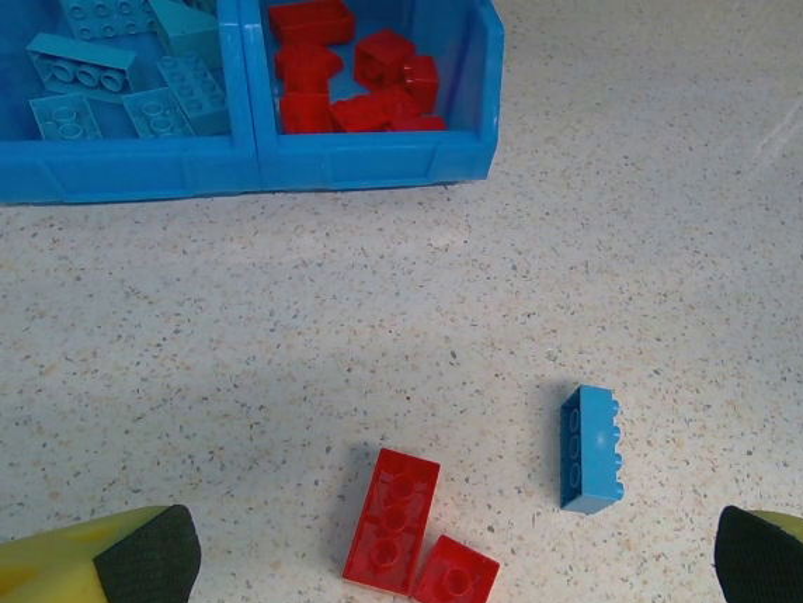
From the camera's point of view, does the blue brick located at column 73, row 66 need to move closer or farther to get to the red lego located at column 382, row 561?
Closer.
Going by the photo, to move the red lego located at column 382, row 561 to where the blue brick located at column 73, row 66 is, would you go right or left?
Left.
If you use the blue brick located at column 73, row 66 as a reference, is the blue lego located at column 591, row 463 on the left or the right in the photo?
Right.
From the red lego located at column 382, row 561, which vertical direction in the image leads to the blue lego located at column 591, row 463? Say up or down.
Up.
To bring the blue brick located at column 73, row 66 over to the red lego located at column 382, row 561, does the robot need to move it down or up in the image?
Down.
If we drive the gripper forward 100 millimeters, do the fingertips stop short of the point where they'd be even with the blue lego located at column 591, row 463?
Yes.
